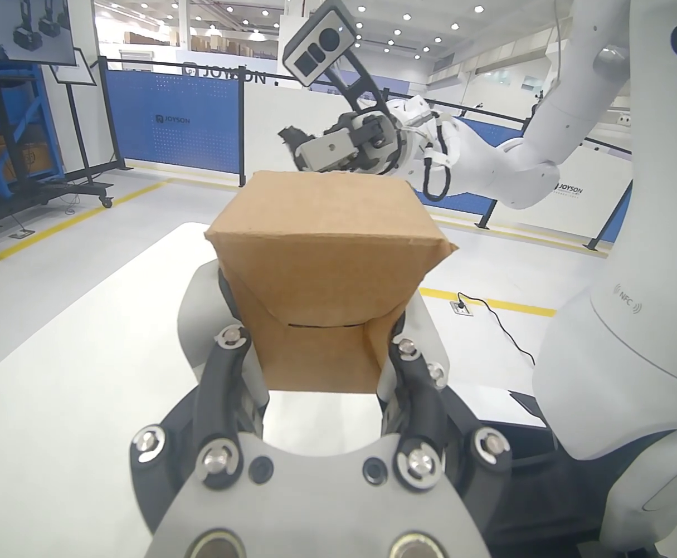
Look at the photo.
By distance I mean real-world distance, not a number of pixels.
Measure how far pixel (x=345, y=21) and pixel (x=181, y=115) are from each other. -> Approx. 339.4 centimetres
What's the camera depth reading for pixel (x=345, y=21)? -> Approx. 21.3 centimetres
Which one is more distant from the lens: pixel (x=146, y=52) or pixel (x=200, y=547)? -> Pixel (x=146, y=52)
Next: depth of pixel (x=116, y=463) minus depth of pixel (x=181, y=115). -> Approx. -246.8 centimetres
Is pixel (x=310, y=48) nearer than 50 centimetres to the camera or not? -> Yes
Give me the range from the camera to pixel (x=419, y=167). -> Approx. 34.8 centimetres
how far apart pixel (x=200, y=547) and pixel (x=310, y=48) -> Approx. 31.7 centimetres
